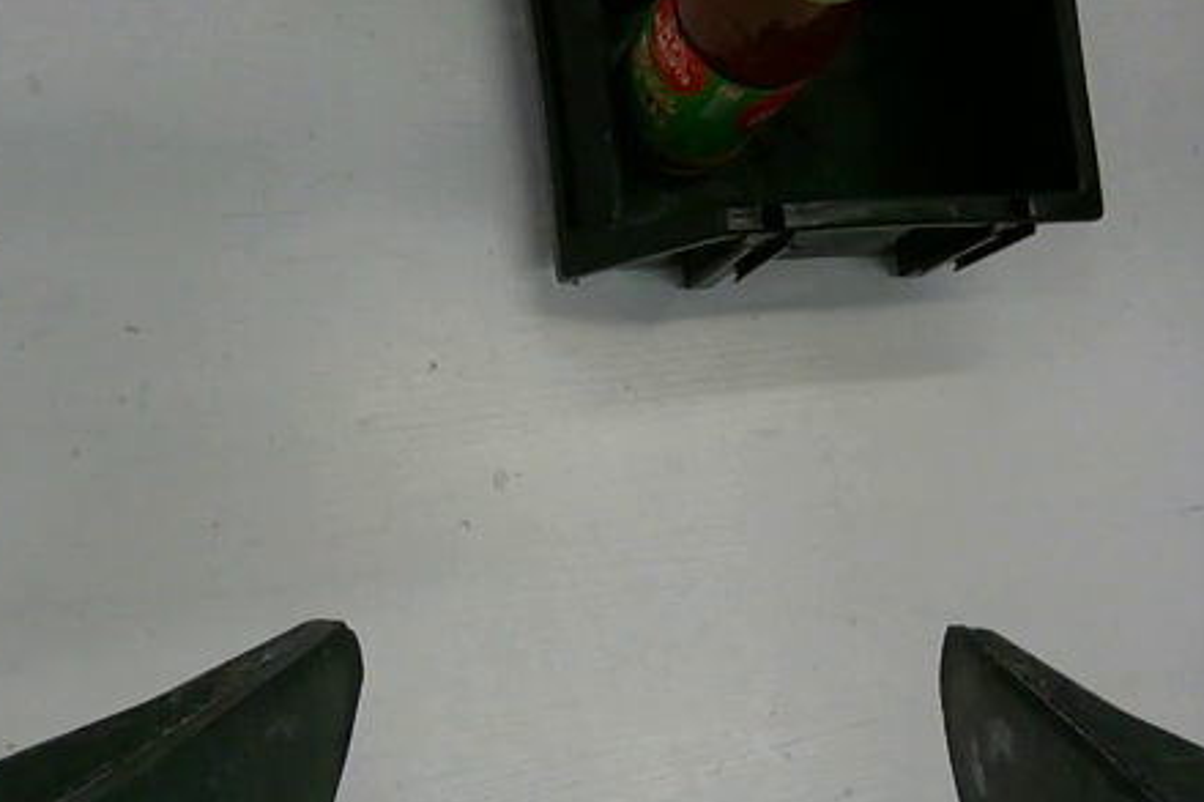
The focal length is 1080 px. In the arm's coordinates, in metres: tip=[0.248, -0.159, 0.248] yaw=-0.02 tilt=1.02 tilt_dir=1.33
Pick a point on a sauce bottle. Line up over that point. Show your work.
Sauce bottle: pixel (753, 9)
Going straight down, the gripper lands at: (441, 639)
Error right in the image: about 0.062 m
Error up in the image: about 0.168 m
Image right, in the arm's axes = (cos(yaw), sin(yaw)) = (cos(-0.02), sin(-0.02)) = (1.000, -0.020)
Image up, in the arm's axes = (-sin(yaw), cos(yaw)) = (0.020, 1.000)
Move = error right * image right + error up * image up = 0.062 * (1.000, -0.020) + 0.168 * (0.020, 1.000) = (0.065, 0.167) m
Goal = tip + move = (0.248, -0.159) + (0.065, 0.167) = (0.313, 0.008) m
Length of the move = sqrt(0.065^2 + 0.167^2) = 0.179 m
Lined up to begin with (within 0.02 m)? 0.179 >= 0.02, so no
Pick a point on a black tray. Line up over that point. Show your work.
Black tray: pixel (937, 140)
Going straight down, the gripper lands at: (441, 639)
Error right in the image: about 0.187 m
Error up in the image: about 0.200 m
Image right, in the arm's axes = (cos(yaw), sin(yaw)) = (cos(-0.02), sin(-0.02)) = (1.000, -0.020)
Image up, in the arm's axes = (-sin(yaw), cos(yaw)) = (0.020, 1.000)
Move = error right * image right + error up * image up = 0.187 * (1.000, -0.020) + 0.200 * (0.020, 1.000) = (0.191, 0.196) m
Goal = tip + move = (0.248, -0.159) + (0.191, 0.196) = (0.439, 0.037) m
Length of the move = sqrt(0.191^2 + 0.196^2) = 0.274 m
Lined up to begin with (within 0.02 m)? 0.274 >= 0.02, so no
